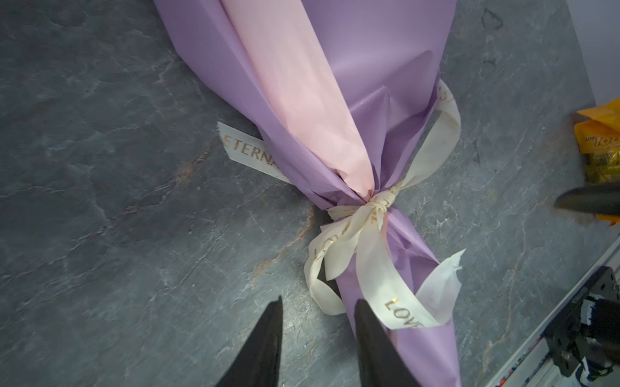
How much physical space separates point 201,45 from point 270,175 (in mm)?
102

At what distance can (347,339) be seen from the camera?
216 mm

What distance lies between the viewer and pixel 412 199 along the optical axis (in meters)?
0.253

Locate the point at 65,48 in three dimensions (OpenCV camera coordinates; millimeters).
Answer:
(-183, -98, 160)

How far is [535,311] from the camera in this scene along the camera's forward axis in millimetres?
312

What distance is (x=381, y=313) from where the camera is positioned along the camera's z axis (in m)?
0.130

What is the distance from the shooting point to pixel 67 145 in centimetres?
15.7

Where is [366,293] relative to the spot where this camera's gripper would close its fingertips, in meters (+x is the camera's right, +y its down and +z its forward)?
(0.032, 0.008, 0.038)

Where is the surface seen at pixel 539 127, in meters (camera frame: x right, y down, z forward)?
(0.357, -0.093, 0.345)

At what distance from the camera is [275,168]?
0.670 feet

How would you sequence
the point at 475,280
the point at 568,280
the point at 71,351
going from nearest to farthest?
1. the point at 71,351
2. the point at 475,280
3. the point at 568,280

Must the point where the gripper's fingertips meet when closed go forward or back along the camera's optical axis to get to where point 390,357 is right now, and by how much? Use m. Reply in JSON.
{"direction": "back", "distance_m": 0.030}

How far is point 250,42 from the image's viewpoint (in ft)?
0.395

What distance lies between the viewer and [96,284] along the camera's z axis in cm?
15.7

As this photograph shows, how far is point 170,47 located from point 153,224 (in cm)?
13.7

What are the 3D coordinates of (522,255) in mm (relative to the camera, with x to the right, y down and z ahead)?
(298, 87, 311)

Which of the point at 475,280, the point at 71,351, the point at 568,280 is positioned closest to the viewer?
the point at 71,351

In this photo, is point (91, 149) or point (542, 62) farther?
point (542, 62)

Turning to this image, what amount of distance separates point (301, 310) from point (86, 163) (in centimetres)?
20.3

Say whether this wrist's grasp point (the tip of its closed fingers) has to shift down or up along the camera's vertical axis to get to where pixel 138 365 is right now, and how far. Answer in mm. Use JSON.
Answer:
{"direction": "down", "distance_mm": 70}

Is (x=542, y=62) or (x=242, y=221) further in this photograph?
(x=542, y=62)

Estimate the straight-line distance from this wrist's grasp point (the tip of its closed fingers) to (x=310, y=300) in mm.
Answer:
121

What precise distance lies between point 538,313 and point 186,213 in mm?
472

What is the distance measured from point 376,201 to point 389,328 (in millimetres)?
78

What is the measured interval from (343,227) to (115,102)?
19.6 centimetres

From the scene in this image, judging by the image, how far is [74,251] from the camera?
154 mm
